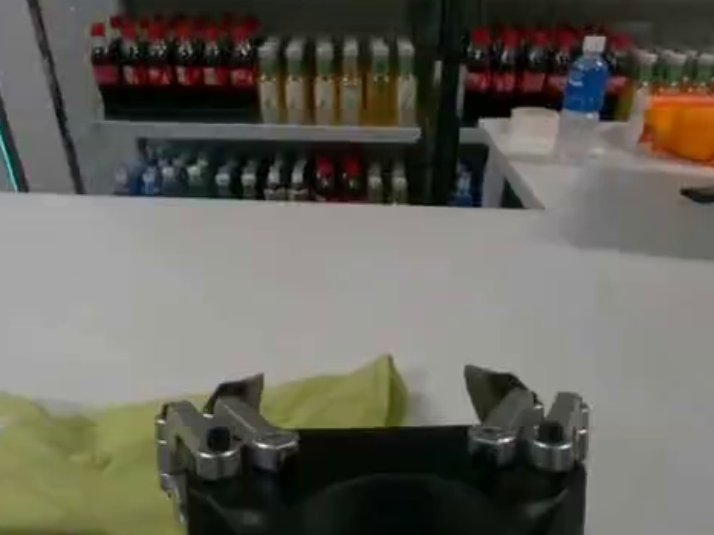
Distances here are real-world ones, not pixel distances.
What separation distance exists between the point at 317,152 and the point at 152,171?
0.487 meters

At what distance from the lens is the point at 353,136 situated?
4.432 feet

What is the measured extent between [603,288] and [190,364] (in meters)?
0.404

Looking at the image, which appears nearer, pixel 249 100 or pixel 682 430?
pixel 682 430

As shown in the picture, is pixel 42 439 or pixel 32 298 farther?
pixel 32 298

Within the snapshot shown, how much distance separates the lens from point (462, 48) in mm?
1165

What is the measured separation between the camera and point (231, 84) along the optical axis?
1319 mm

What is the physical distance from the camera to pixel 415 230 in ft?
2.068

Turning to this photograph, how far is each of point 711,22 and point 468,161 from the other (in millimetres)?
834

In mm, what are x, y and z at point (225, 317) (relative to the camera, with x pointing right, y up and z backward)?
(-119, -45, -454)

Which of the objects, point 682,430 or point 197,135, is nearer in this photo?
point 682,430

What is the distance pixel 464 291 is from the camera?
1.657ft

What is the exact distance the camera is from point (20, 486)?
0.281 m

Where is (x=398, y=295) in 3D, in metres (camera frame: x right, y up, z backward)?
(0.040, -0.028, -0.493)

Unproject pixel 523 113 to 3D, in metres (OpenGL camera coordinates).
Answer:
(0.354, 0.327, -1.082)

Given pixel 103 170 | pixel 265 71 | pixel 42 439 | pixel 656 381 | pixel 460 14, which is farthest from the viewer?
pixel 103 170

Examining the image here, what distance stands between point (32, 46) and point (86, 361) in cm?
190.8

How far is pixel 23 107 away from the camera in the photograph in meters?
1.922

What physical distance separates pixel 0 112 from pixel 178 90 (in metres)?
1.078

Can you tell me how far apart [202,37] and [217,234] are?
0.911 m

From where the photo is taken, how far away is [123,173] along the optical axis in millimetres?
1464

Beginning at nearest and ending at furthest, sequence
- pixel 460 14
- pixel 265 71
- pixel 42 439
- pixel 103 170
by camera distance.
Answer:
pixel 42 439, pixel 460 14, pixel 265 71, pixel 103 170

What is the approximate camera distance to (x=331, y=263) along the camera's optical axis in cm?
54.8
